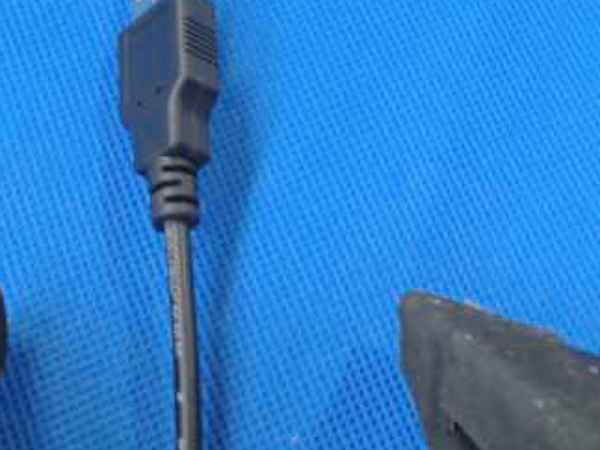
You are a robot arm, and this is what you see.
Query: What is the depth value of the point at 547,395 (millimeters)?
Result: It's about 113 mm away.
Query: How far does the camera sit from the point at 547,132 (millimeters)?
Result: Estimated at 198 mm.
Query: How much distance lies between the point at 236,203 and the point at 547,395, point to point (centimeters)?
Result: 7.9 cm
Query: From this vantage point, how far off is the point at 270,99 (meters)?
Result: Depth: 0.193 m.
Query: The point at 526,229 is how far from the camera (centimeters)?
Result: 18.9 cm, roughly.
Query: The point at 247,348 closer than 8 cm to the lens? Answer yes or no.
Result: No.
